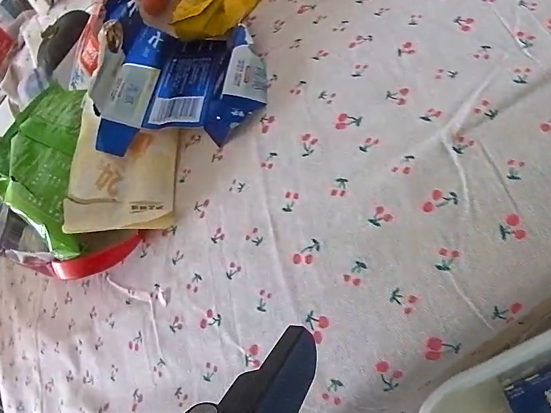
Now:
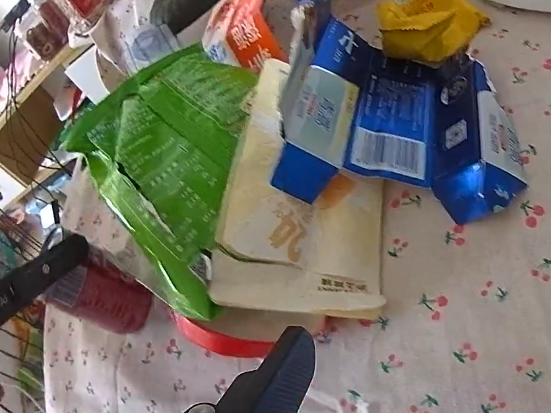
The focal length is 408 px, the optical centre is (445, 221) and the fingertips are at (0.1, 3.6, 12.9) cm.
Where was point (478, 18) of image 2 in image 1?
out of view
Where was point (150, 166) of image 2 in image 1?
[31, 172]
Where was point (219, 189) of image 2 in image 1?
[69, 167]
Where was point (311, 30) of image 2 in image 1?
[117, 39]
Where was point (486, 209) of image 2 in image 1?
[226, 127]
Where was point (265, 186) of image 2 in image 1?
[92, 151]
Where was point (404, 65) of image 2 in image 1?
[199, 45]
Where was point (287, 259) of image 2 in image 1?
[108, 196]
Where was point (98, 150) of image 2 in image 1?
[0, 176]
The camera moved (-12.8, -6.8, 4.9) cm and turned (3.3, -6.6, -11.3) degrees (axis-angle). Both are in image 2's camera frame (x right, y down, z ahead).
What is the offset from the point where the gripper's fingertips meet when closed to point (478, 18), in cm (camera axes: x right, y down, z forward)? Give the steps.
In image 1: out of view, so can't triangulate
Estimated depth ≈ 30.2 cm
Right of the camera ≈ 2.7 cm
Down from the camera ≈ -16.5 cm
Offset = (right, down, depth) − fingertips = (2.7, -16.5, 30.2) − (0.1, 3.6, 12.9) = (2.6, -20.1, 17.3) cm
Would the fingertips close on that exact spot? no
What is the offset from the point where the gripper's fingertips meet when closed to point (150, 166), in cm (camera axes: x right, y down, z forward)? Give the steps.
In image 1: (31, 172)
Lens distortion: too large to triangulate
Estimated depth ≈ 17.1 cm
Right of the camera ≈ -15.5 cm
Down from the camera ≈ -2.9 cm
Offset = (right, down, depth) − fingertips = (-15.5, -2.9, 17.1) − (0.1, 3.6, 12.9) = (-15.6, -6.5, 4.2) cm
Would the fingertips close on that exact spot? no
